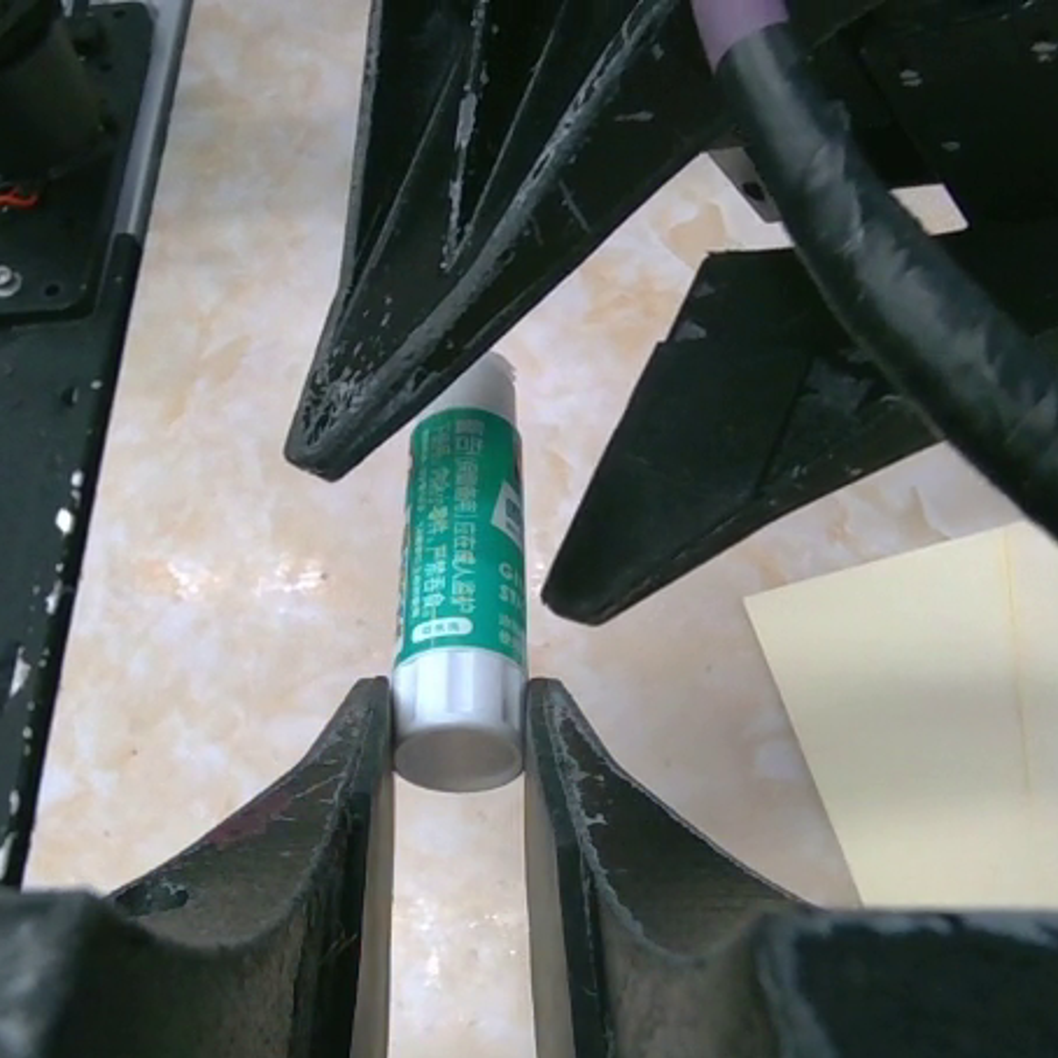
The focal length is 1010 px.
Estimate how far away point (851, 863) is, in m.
0.303
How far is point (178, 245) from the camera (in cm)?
44.5
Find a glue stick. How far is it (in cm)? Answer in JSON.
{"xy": [462, 593], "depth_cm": 14.2}
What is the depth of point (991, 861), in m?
0.299
